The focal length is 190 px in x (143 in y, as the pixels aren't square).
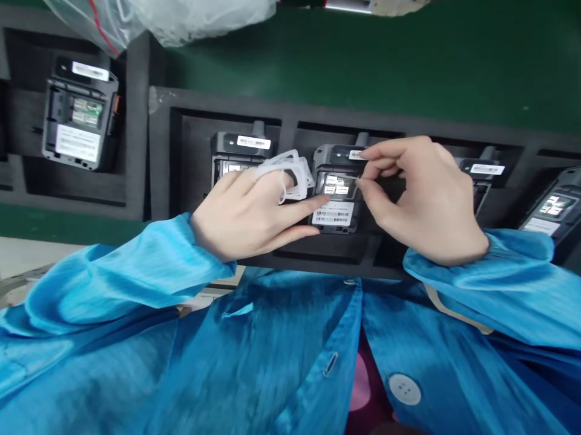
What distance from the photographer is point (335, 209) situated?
210mm

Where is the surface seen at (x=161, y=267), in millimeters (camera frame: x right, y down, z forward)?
(-101, 52, 142)

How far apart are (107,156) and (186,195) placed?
0.288ft

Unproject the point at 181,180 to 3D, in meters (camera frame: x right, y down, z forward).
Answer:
(-0.122, -0.055, 0.205)

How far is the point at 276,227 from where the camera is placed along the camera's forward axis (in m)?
0.153

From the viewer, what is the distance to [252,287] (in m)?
0.257

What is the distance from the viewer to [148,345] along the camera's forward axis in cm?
15.3

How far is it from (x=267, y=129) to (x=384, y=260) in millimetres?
225

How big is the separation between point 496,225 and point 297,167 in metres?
0.274

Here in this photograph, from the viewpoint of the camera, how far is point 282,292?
0.242m

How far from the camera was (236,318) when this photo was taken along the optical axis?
18.8 centimetres

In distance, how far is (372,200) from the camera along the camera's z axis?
172 millimetres

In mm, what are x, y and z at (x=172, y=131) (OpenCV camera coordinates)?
(-113, -109, 177)

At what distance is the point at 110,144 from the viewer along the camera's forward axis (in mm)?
179

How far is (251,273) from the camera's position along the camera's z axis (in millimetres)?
357

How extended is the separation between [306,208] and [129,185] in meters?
0.181

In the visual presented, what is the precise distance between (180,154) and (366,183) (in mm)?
193
